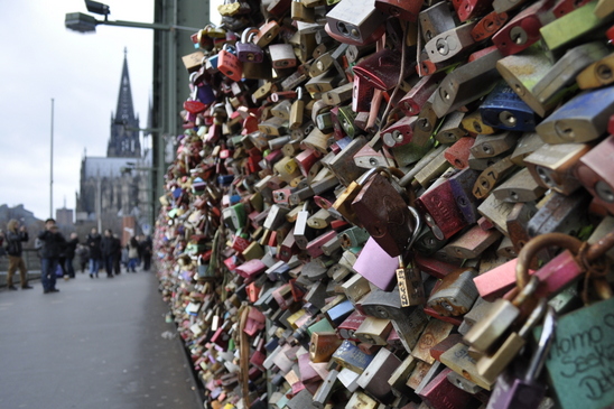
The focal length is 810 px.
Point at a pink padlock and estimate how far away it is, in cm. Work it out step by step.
Location: (377, 266)
Edge pixels: (363, 245), (392, 288)
Size in pixels = sqrt((392 - 363)^2 + (288 - 245)^2) = 52 px
Physical size ≈ 3.4 cm
Distance = focal length * physical size / size in pixels = 810 * 3.4 / 52 = 53.0 cm
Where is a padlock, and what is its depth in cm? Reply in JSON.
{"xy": [519, 399], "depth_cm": 47.6}
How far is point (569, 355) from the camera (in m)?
0.478
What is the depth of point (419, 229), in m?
0.513
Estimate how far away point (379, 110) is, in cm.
53.6
